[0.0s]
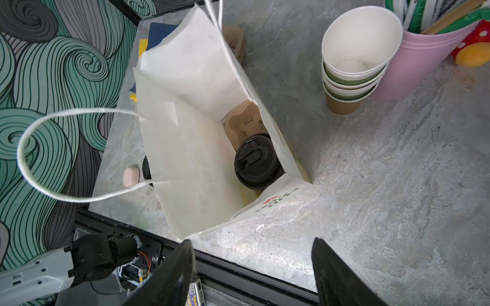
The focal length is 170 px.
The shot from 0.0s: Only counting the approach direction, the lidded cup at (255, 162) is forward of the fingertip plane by 17 cm.
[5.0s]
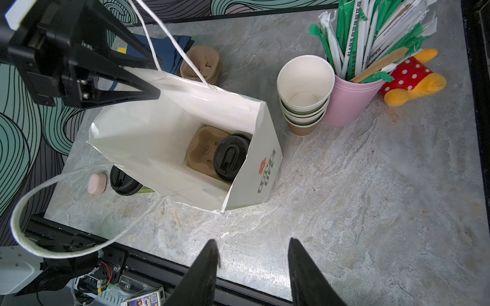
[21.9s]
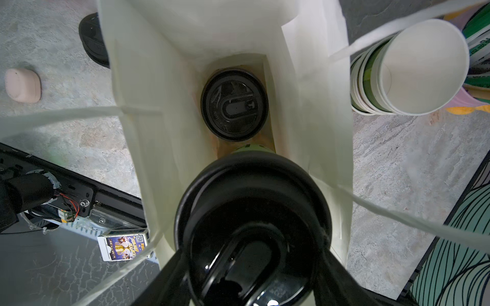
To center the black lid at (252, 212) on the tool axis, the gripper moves 0 cm right and 3 cm up.
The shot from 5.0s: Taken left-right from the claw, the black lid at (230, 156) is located 3 cm left.
